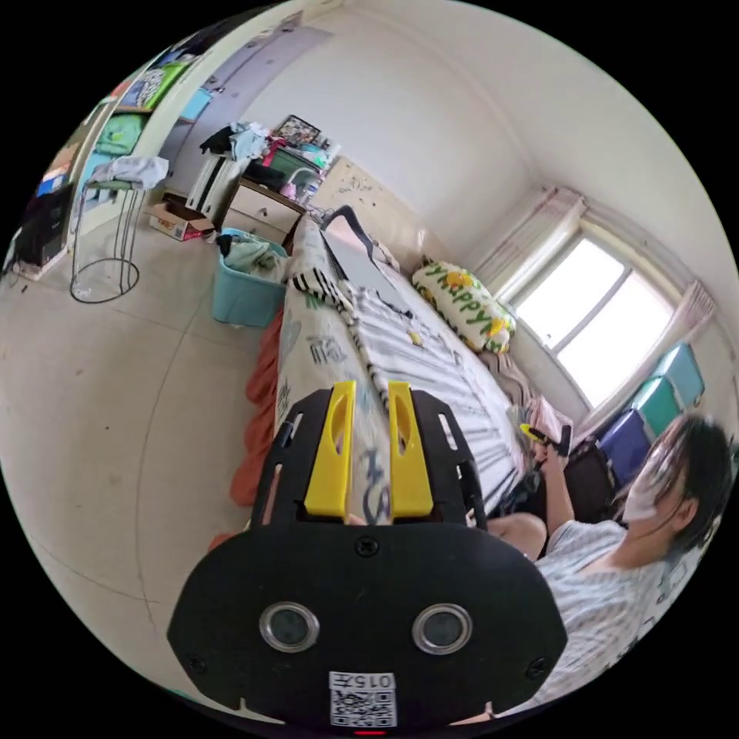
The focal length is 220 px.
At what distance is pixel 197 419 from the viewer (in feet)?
1.760

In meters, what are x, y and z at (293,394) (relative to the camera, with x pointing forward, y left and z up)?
(0.340, 0.130, -0.028)

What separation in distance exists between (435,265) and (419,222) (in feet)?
2.107

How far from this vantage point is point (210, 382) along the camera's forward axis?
643 mm

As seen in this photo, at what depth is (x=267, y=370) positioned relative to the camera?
54.0cm

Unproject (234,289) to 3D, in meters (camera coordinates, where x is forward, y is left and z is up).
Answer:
(0.736, 0.568, 0.362)

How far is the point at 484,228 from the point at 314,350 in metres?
3.108

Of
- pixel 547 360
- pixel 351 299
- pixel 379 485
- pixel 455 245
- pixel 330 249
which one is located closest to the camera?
pixel 379 485

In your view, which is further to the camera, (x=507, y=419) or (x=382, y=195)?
(x=382, y=195)

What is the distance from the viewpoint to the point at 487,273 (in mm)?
2182

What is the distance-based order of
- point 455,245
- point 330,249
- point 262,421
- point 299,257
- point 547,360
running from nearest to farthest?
point 262,421, point 299,257, point 330,249, point 547,360, point 455,245

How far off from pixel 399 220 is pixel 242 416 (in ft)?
7.726

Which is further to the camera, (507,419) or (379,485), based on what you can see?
(507,419)

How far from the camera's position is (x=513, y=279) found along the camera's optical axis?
1977 millimetres

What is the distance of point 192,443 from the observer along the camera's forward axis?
0.483 m

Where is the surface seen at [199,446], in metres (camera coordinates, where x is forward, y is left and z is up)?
(0.493, 0.509, -0.205)

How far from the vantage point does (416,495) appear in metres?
0.064

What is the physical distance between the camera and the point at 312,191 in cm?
130.9

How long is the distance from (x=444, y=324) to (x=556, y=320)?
4.716 feet

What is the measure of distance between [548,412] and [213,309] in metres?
1.801

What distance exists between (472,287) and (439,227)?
1016 mm

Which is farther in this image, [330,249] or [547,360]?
[547,360]

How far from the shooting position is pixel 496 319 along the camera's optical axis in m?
1.608
